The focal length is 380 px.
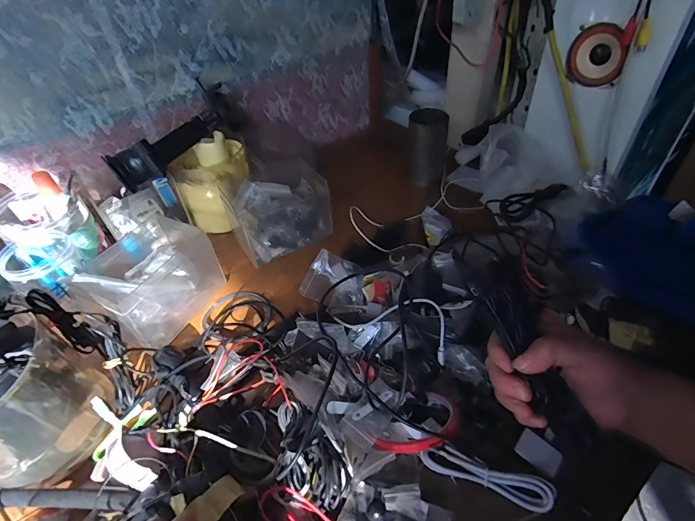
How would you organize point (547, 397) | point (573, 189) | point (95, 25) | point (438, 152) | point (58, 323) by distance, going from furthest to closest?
point (438, 152)
point (573, 189)
point (95, 25)
point (58, 323)
point (547, 397)

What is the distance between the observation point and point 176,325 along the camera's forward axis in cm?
48.2

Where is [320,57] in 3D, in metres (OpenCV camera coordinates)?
(-0.050, -0.377, 0.704)

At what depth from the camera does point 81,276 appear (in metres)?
0.412

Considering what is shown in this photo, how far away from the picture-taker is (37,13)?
45.0 cm

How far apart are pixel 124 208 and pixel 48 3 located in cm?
25.2

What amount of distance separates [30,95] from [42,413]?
0.400m

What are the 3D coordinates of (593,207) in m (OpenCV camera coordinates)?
(0.354, -0.076, 0.545)

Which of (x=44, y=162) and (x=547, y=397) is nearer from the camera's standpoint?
(x=547, y=397)

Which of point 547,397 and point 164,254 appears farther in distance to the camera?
point 164,254

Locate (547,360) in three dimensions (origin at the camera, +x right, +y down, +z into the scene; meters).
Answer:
(0.142, 0.072, 0.270)

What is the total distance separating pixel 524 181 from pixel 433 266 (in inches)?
10.55

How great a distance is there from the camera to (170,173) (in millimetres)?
540

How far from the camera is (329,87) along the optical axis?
0.748 meters

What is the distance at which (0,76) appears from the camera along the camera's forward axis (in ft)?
1.501

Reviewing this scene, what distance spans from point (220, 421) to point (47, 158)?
1.440 ft

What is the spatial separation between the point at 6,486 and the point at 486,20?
0.813 meters

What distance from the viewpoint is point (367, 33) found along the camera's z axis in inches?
28.77

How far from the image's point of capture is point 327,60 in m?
0.714

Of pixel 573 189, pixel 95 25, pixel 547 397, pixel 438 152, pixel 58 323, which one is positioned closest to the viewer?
pixel 547 397

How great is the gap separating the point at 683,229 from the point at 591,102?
0.689 feet

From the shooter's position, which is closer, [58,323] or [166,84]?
[58,323]

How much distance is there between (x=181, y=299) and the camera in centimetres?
49.1
